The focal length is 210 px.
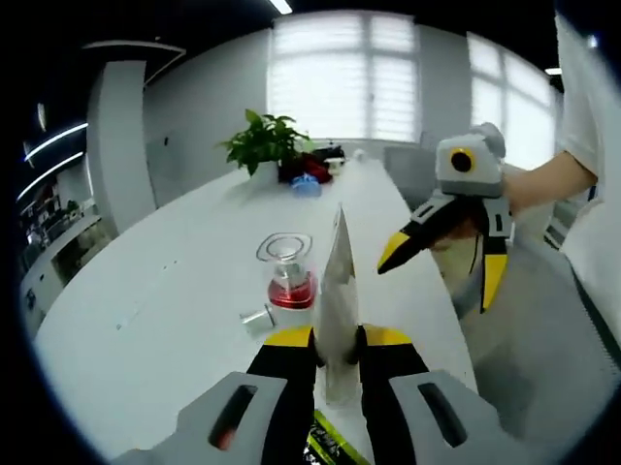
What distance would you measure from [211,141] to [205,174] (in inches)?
17.84

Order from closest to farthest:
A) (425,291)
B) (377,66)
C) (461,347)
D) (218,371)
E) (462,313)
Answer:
(218,371)
(461,347)
(462,313)
(425,291)
(377,66)

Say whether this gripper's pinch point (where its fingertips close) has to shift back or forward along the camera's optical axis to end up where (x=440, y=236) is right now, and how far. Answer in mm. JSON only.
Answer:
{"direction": "forward", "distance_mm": 87}

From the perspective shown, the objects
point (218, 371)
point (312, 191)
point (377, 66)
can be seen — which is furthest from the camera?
point (377, 66)

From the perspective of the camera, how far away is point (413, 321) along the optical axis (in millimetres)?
268

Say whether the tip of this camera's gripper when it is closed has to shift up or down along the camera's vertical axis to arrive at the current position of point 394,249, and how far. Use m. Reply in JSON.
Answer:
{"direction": "up", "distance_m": 0.040}

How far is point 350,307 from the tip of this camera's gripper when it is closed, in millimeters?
40

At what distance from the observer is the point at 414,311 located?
28.5cm

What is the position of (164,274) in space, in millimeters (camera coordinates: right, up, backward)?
(-382, -83, -352)

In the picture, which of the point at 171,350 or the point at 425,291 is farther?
the point at 425,291

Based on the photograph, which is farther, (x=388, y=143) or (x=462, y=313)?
(x=388, y=143)

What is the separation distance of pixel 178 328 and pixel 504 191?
18.98 inches

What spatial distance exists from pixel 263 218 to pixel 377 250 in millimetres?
358

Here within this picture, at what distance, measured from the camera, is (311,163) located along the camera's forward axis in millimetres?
942

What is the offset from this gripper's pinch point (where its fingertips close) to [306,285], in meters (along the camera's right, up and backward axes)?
(-0.017, 0.013, -0.036)

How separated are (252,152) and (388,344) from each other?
2.783 ft

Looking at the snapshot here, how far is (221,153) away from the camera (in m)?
2.12

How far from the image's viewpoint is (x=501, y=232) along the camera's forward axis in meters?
0.14

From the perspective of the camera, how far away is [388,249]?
0.20 metres

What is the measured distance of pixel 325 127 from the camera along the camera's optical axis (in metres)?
1.97

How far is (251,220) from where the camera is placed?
0.59m

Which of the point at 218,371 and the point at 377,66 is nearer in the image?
the point at 218,371

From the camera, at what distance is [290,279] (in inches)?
5.78

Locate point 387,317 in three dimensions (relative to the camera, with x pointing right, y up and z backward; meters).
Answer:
(0.084, -0.116, -0.280)

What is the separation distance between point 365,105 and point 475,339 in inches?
87.58

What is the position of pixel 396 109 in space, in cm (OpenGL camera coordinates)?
(69.5, 136.3, -178.2)

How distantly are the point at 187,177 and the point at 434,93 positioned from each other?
3.22 m
